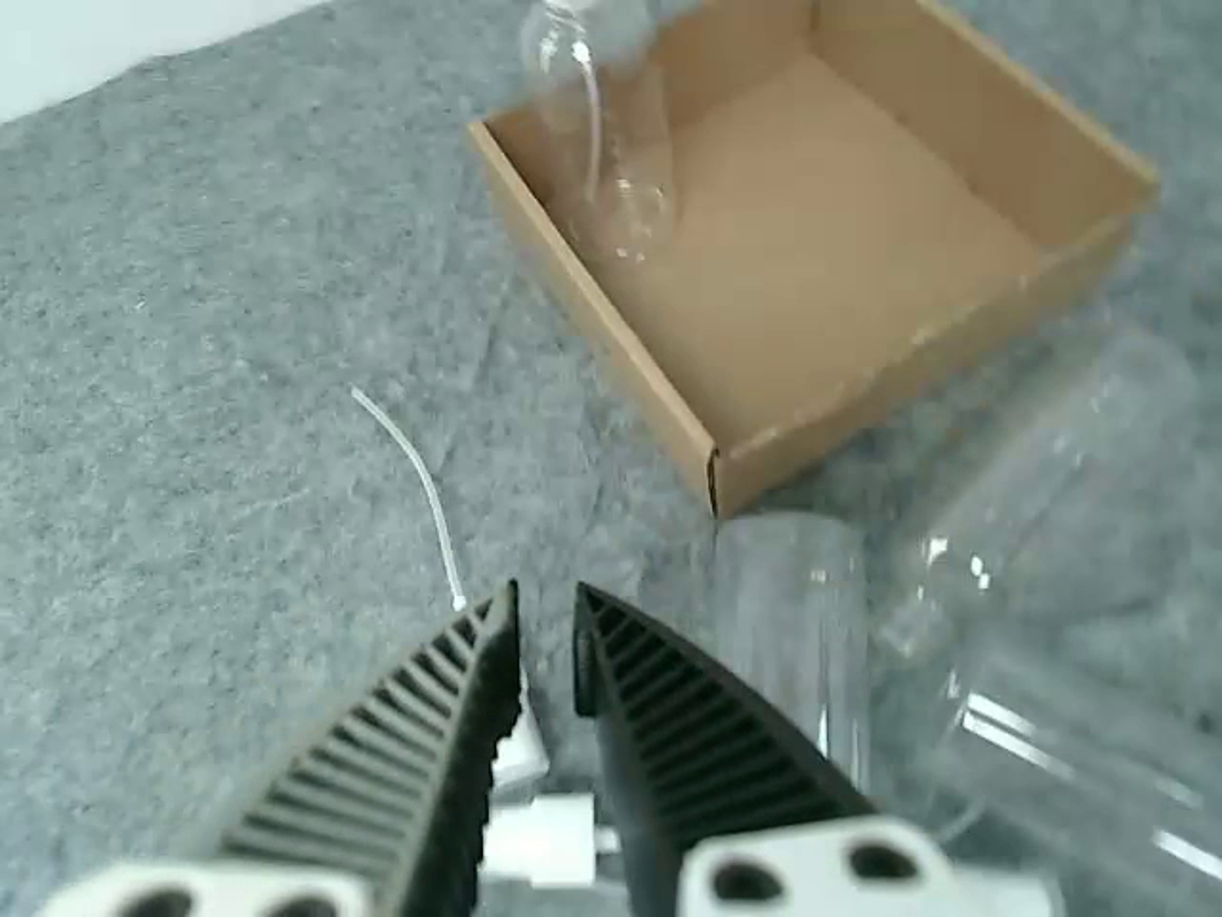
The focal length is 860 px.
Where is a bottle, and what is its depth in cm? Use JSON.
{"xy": [592, 75], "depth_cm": 25.4}
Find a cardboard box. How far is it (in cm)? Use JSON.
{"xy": [898, 201], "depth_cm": 31.6}
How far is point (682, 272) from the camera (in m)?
0.32
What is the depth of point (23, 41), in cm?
39.4
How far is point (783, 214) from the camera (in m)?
0.32
